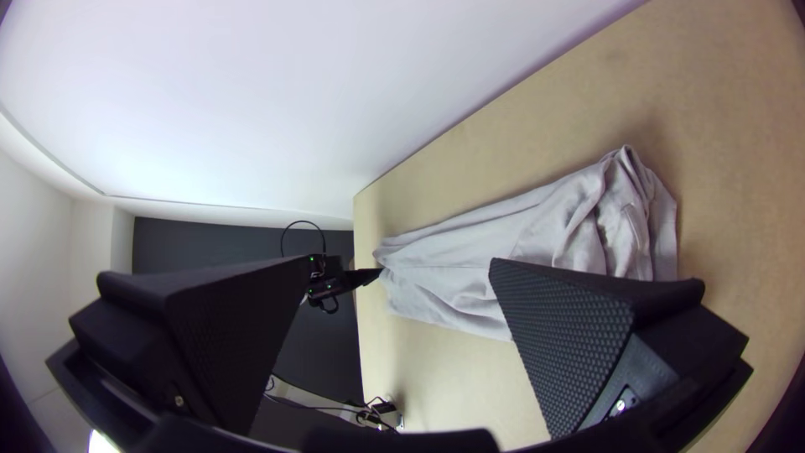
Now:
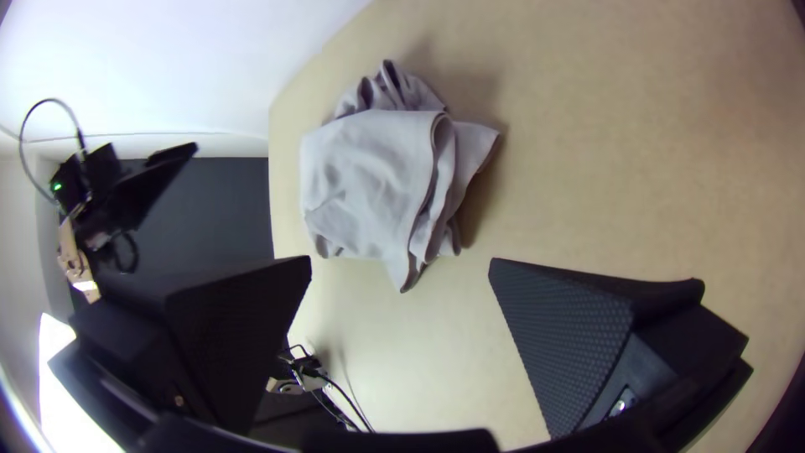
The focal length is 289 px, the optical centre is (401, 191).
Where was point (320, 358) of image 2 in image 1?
[396, 403]
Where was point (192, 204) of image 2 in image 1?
hidden
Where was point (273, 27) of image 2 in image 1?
[364, 145]
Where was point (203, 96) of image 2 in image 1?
[295, 186]
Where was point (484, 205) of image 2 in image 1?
hidden
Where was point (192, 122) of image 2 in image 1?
[279, 202]
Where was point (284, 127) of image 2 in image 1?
[371, 218]
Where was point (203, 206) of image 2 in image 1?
hidden
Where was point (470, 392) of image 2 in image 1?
[515, 413]
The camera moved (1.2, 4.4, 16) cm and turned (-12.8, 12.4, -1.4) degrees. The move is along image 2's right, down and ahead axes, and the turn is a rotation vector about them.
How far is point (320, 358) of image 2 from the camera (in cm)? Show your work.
Same point in image 1: (396, 403)
Lens distortion: too large to triangulate
Depth by eye ~ 55.9 cm
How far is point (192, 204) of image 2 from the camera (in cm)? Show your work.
Same point in image 1: hidden, so can't triangulate
Depth by eye ~ 136.0 cm
